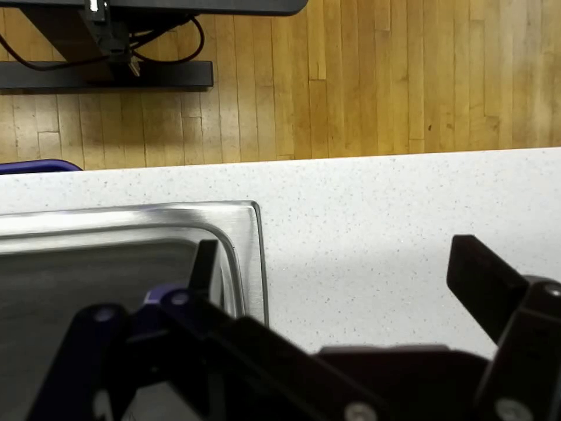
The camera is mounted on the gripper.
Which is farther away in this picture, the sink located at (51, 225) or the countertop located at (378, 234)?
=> the countertop
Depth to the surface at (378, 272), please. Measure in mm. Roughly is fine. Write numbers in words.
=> five hundred forty-six millimetres
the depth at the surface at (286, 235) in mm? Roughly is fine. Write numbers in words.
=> five hundred six millimetres
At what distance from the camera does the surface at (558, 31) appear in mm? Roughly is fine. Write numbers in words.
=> one thousand six hundred thirty-three millimetres
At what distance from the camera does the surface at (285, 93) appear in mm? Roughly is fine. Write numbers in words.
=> one thousand three hundred eighty millimetres
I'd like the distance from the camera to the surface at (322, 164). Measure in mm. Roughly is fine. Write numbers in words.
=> five hundred twelve millimetres
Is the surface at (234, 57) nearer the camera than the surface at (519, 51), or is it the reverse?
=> the surface at (234, 57)
